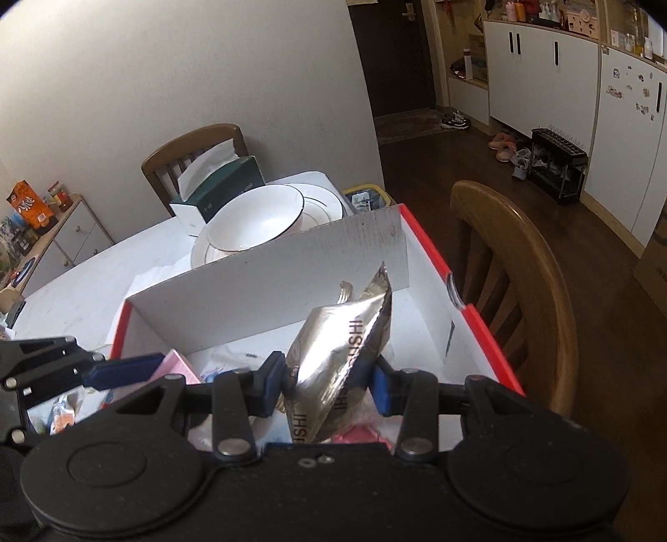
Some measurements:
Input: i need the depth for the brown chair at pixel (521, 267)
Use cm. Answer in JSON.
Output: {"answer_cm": 31.1}
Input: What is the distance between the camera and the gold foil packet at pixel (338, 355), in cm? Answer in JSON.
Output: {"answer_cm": 11.9}
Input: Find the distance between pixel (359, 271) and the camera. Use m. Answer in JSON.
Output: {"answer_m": 0.298}
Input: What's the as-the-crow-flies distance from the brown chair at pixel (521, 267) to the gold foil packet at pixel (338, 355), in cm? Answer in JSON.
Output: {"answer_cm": 29.7}
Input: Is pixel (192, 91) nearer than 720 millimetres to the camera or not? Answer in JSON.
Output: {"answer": false}
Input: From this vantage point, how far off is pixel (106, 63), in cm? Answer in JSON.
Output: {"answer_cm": 70.0}
